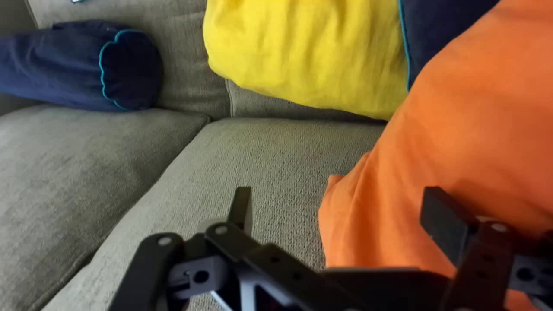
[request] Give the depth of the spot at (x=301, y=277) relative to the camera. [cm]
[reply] 8.4 centimeters
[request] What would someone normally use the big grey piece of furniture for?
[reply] It is a sofa, normally used for sitting or lounging on.
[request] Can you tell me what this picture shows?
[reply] A black robotic gripper is in front of a grey sofa with yellow, orange and navy cushions on it.
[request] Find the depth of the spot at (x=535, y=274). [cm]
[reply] 11.2 centimeters
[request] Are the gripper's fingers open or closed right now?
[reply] The gripper's fingers are open, with a wide gap between them.
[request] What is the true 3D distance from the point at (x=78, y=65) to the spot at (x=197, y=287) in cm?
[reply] 62.1 centimeters
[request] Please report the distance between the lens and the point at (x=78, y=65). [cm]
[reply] 58.5 centimeters
